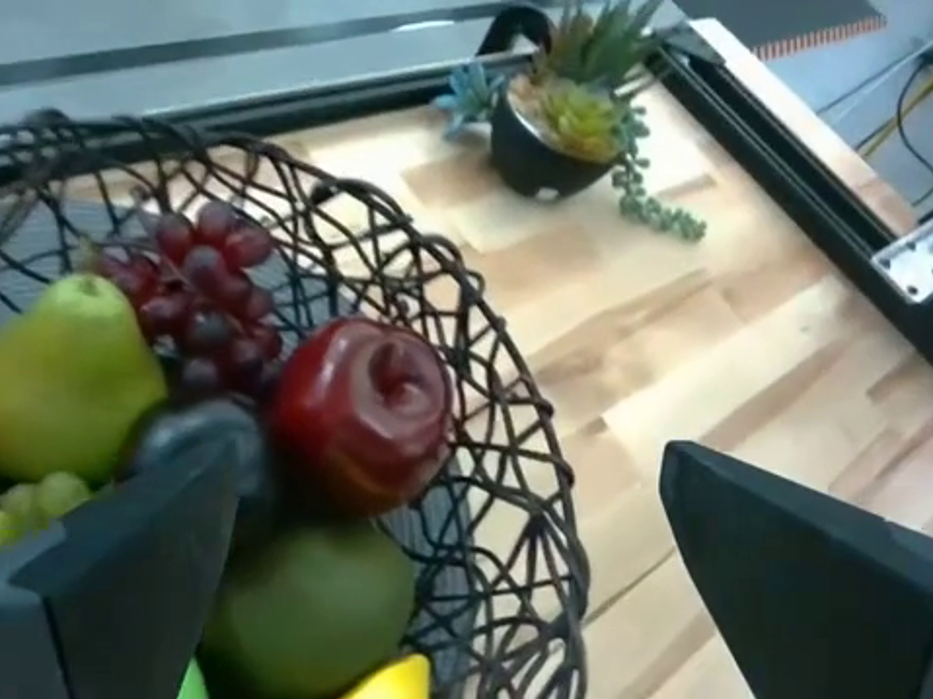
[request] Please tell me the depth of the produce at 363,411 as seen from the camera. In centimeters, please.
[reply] The depth is 22.4 cm.
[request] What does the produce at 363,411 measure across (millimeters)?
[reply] roughly 70 mm
